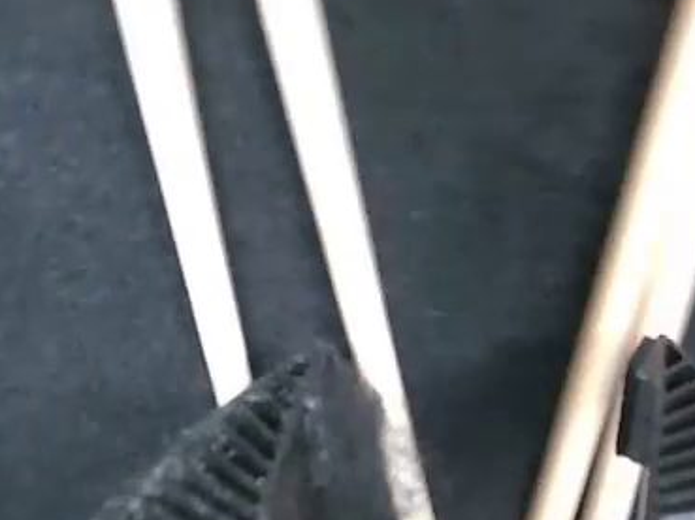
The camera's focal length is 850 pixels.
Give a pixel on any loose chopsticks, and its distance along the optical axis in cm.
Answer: [347, 292], 13 centimeters
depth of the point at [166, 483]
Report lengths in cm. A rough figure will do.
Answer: The depth is 10 centimeters.
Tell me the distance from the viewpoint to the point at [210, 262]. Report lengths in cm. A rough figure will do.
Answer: Approximately 12 centimeters.
